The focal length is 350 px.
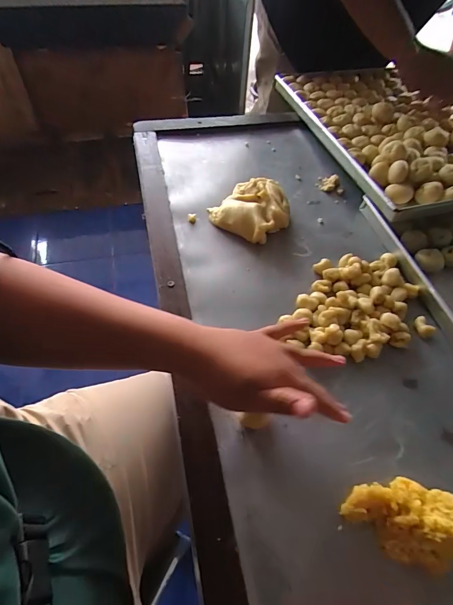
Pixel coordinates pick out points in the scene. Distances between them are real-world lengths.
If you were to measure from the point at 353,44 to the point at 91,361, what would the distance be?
843mm

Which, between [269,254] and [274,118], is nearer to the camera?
[269,254]

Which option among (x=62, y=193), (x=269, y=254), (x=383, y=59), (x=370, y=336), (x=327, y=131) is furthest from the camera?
(x=62, y=193)

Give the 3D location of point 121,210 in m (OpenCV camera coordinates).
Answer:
(-0.449, -0.392, 1.504)

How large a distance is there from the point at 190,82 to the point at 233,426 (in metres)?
2.49

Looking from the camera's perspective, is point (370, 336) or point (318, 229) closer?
point (370, 336)

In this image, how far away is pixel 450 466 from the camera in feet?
1.24

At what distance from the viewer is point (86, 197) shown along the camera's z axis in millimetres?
1619

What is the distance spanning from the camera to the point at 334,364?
0.38 m

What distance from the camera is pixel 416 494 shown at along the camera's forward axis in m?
0.34

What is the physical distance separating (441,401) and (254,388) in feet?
0.84

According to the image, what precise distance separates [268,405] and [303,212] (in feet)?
1.23

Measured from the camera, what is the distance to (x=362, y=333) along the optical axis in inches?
17.71

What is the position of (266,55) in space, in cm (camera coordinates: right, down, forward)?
(9.5, -58.1, 82.9)

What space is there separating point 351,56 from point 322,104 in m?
0.19

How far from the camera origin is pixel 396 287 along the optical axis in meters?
0.49

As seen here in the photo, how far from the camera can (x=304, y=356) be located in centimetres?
37.3

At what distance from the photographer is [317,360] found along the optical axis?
1.237 feet

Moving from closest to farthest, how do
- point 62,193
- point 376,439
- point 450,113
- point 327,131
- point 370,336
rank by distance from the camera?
1. point 376,439
2. point 370,336
3. point 327,131
4. point 450,113
5. point 62,193

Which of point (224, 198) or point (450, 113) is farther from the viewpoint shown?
point (450, 113)

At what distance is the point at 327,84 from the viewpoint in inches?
30.16

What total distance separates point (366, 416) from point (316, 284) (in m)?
0.18

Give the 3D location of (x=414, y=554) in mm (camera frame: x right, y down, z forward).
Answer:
(174, 233, 326)
